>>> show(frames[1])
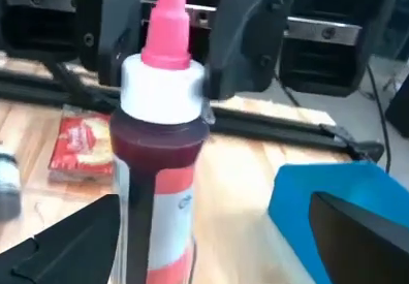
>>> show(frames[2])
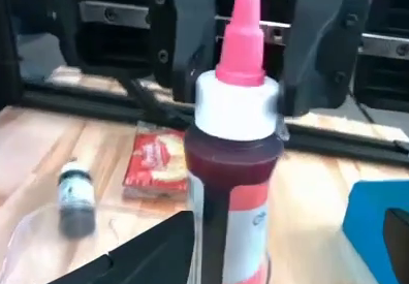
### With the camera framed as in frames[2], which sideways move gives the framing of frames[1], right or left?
right

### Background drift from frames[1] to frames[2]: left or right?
right

